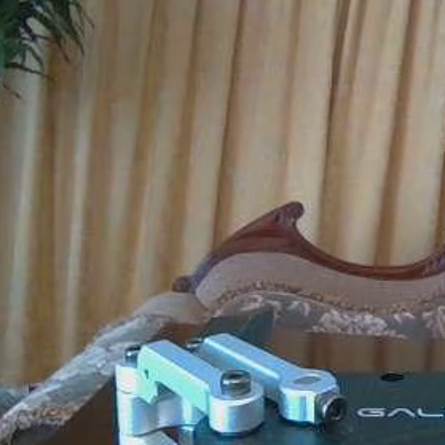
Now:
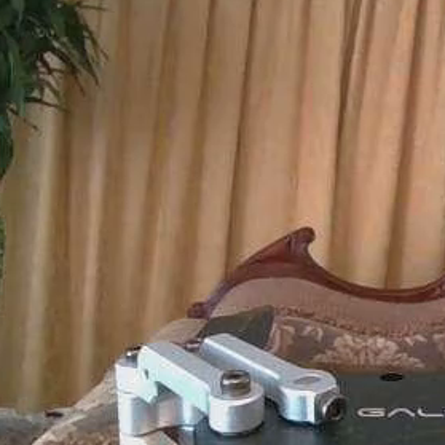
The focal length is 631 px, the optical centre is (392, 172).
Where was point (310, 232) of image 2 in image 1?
[299, 206]
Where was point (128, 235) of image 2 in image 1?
[114, 208]
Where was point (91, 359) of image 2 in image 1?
[75, 333]
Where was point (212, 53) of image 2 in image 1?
[202, 23]
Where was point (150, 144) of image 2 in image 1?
[137, 115]
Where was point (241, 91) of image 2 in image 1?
[231, 63]
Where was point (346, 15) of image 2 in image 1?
out of view
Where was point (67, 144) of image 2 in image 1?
[52, 114]
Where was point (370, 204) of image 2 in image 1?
[361, 181]
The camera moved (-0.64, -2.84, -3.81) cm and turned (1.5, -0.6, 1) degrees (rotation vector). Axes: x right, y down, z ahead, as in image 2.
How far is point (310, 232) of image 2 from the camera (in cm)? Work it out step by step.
Match in image 1: (299, 206)
Lens distortion: small
Corrected for the turn = (299, 206) rotated by (-1.5, 0.6, -1) degrees = (306, 224)
Parallax in y = 224 - 232 = -8 px, too small to triangulate
Depth by eye ≈ 202.3 cm
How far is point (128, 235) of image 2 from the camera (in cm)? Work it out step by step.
Match in image 1: (114, 208)
Lens distortion: small
Corrected for the turn = (114, 208) rotated by (-1.5, 0.6, -1) degrees = (122, 229)
Parallax in x = 122 - 128 = -6 px, too small to triangulate
Depth by eye ≈ 246.7 cm
